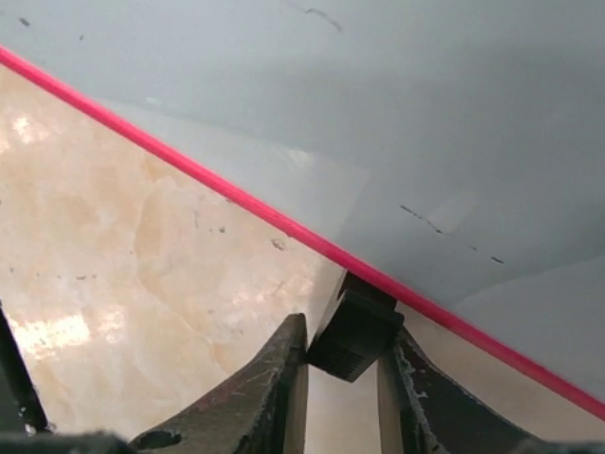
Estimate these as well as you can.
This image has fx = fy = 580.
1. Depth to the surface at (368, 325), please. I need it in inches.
5.0 inches
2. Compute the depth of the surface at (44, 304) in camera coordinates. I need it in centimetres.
18.2 centimetres
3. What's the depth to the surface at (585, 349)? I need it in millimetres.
143 millimetres
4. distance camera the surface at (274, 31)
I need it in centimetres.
14.4 centimetres
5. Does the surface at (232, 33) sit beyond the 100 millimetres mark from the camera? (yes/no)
Yes
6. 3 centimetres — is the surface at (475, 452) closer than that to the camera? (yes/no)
No
